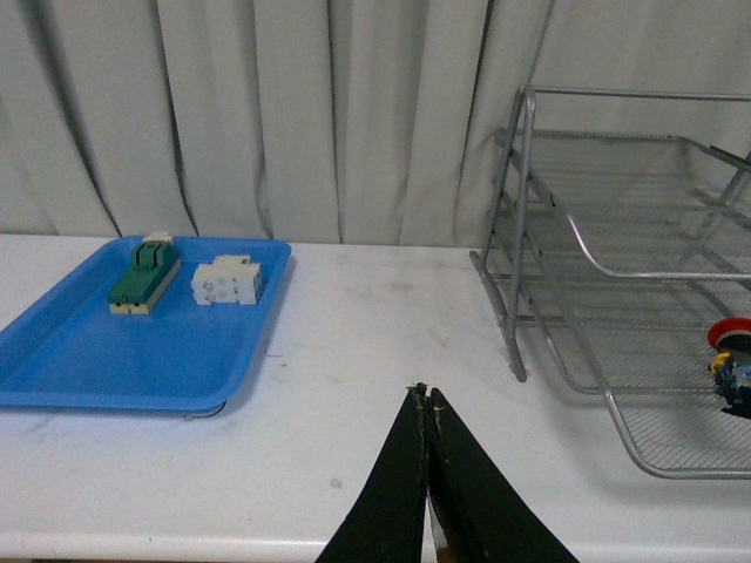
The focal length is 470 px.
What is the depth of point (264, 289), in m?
0.626
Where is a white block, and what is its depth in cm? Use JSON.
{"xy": [227, 279], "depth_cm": 58.4}
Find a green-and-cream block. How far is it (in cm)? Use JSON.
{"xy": [143, 272], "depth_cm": 60.2}
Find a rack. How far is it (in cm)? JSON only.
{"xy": [552, 210], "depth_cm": 42.9}
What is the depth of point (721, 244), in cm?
55.9
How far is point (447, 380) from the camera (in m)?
0.493
